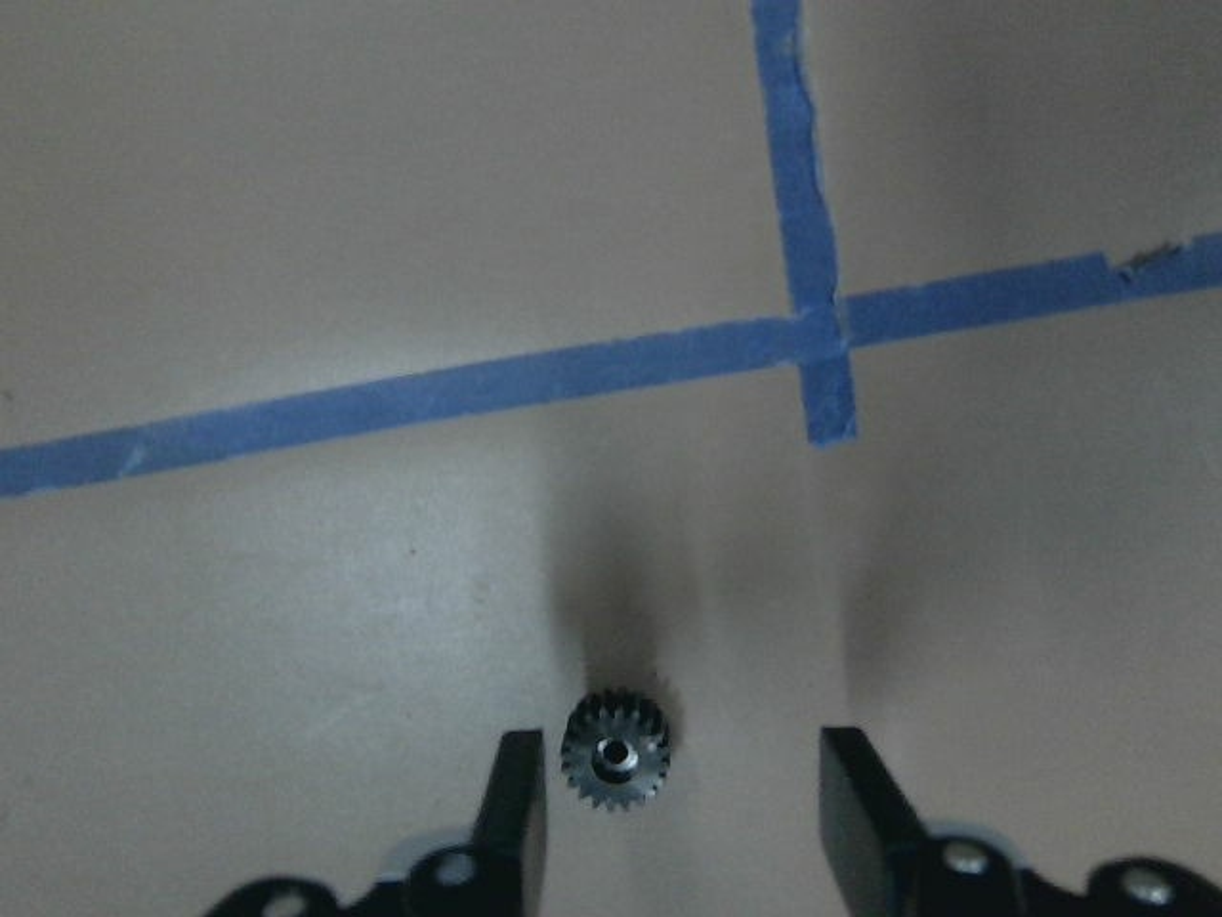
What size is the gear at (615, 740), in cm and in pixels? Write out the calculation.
Real size ≈ 2.2 cm
Opposite edges: (615, 690), (615, 807)
Apparent size = 807 - 690 = 117 px
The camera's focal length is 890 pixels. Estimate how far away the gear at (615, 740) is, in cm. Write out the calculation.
Distance from the camera = focal length × real size / apparent size = 890 × 2.2 / 117 = 16.7 cm
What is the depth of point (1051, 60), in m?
0.164
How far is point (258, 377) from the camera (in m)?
0.179
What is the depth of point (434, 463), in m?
0.179
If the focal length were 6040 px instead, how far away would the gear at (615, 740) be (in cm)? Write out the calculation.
Distance from the camera = focal length × real size / apparent size = 6040 × 2.2 / 117 = 113.6 cm
